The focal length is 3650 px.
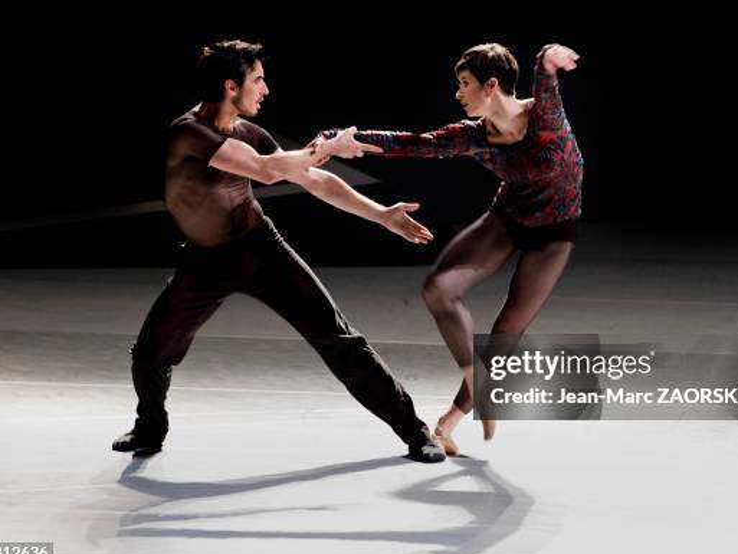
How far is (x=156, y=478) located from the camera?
14255 mm

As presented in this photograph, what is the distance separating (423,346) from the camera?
21.3m

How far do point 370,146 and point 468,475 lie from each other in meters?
1.56

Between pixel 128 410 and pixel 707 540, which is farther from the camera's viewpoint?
pixel 128 410

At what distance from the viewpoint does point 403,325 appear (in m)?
22.9

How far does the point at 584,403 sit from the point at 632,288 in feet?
30.4

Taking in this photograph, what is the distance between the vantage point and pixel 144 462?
14.8 metres

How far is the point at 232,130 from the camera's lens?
48.0ft

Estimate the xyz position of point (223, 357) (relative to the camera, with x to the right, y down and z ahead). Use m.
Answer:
(-0.80, 0.45, 20.19)

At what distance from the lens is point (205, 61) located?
1444cm

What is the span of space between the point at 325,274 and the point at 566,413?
11.0 m

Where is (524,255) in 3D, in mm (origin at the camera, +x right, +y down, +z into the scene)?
(655, -91, 15387)

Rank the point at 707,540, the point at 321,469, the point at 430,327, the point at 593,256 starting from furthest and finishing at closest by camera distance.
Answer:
the point at 593,256, the point at 430,327, the point at 321,469, the point at 707,540

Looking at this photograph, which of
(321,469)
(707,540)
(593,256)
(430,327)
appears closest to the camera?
(707,540)

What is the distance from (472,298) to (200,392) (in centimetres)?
785

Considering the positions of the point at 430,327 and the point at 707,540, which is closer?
the point at 707,540

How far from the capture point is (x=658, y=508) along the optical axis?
13.3m

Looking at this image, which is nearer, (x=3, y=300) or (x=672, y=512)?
(x=672, y=512)

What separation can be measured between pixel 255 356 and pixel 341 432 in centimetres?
418

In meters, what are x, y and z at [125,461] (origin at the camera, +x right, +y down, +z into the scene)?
(-0.99, 0.75, 14.87)

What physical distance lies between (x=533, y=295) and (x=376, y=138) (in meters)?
0.93

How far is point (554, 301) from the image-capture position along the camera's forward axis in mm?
25179

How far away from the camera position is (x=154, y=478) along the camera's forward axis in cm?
1425
